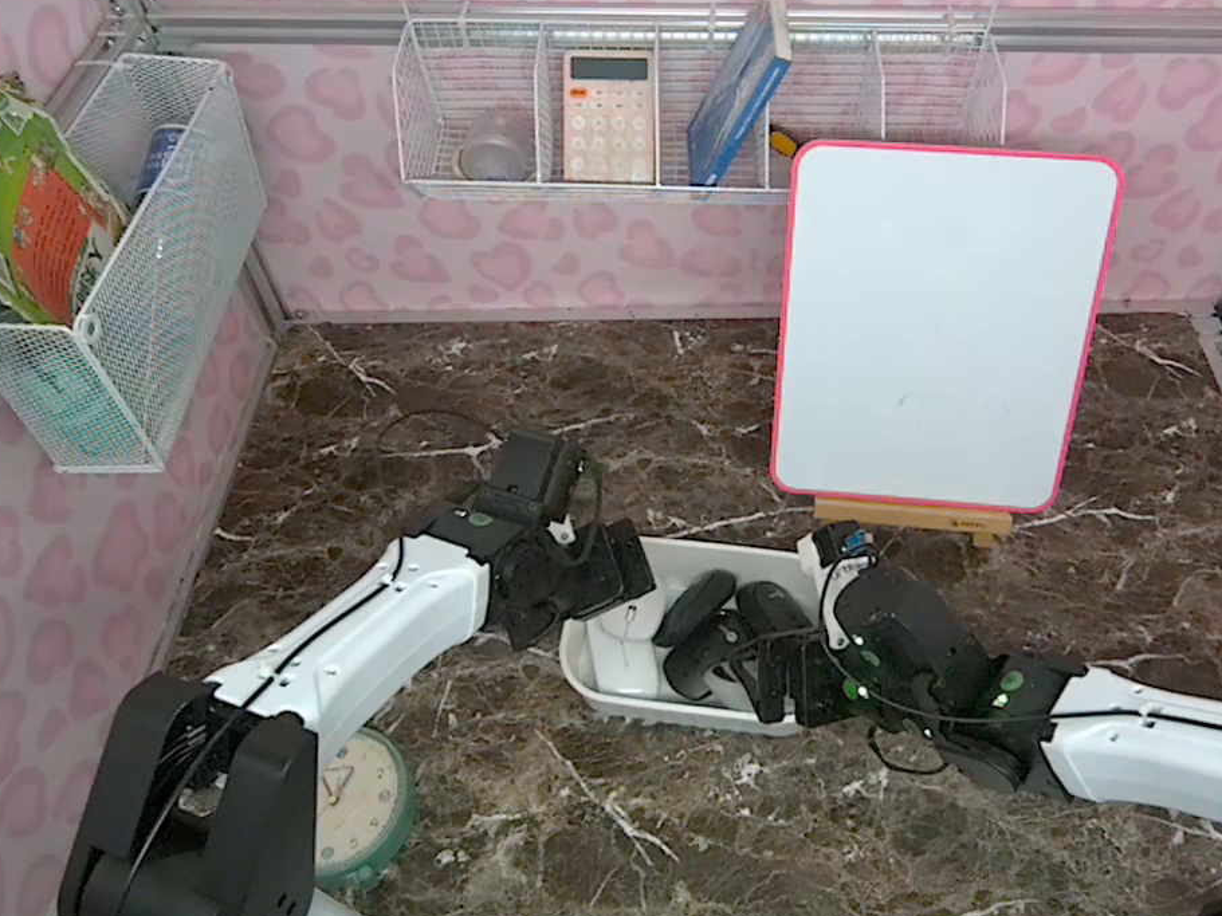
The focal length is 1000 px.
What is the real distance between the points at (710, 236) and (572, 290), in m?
0.20
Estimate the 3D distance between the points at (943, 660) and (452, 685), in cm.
49.2
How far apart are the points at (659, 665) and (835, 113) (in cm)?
59.3
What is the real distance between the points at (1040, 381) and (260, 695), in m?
0.72
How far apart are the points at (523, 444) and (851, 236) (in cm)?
35.5
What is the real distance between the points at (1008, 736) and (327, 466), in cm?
78.4
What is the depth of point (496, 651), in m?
0.96
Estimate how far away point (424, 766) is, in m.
0.88
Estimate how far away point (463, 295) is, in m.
1.26
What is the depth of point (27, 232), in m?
0.75
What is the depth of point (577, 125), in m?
0.97
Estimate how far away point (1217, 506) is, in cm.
105.3
